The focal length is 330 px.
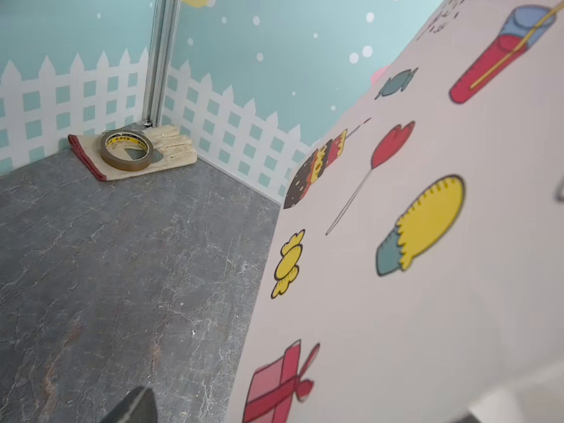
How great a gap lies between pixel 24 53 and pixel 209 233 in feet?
1.27

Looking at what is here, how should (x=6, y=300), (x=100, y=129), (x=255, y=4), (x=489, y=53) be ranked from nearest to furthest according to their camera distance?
1. (x=489, y=53)
2. (x=6, y=300)
3. (x=255, y=4)
4. (x=100, y=129)

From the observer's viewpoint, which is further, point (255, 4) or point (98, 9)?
point (255, 4)

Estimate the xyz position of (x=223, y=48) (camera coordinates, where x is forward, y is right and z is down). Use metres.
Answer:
(0.740, -0.128, -0.337)

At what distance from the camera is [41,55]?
1.764ft

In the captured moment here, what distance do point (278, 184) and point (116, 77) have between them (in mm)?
418

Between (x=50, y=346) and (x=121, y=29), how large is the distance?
55.6 cm

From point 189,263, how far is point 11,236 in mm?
246

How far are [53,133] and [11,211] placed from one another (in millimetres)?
189

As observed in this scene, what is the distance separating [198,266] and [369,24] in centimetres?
52.1

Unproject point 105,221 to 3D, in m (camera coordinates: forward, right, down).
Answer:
(0.546, -0.291, 0.016)

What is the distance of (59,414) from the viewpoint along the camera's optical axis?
1.108 feet

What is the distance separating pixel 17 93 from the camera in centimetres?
53.0

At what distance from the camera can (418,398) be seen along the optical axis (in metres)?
0.07

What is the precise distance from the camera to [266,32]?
697 mm

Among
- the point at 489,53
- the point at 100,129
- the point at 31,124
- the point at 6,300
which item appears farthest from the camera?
the point at 100,129

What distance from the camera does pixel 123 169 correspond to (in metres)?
0.64

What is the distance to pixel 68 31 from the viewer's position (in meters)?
0.56

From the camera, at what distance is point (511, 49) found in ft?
0.34

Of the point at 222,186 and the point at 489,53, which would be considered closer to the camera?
the point at 489,53

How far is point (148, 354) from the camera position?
0.42 metres

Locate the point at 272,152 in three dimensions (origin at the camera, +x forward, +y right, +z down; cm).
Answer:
(81.0, -2.3, -13.4)

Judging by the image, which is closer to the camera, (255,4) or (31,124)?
(31,124)
